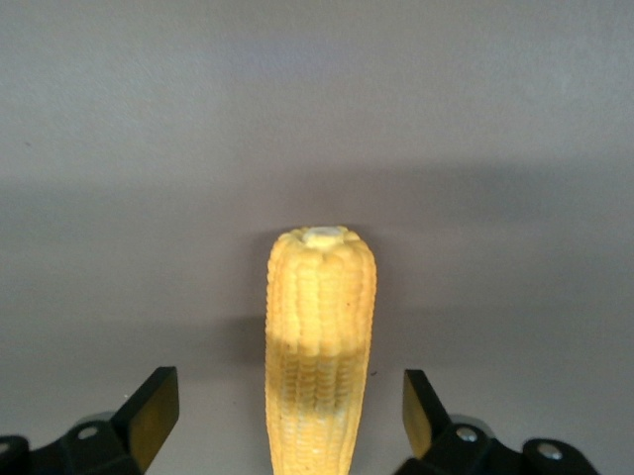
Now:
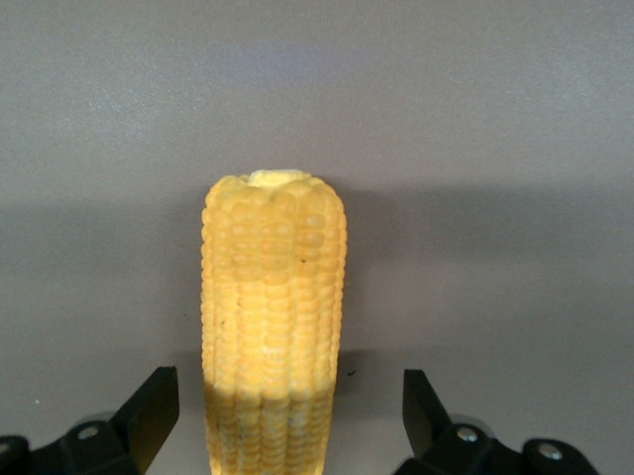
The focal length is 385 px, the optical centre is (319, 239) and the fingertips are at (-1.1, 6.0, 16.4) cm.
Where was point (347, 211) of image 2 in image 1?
[376, 257]
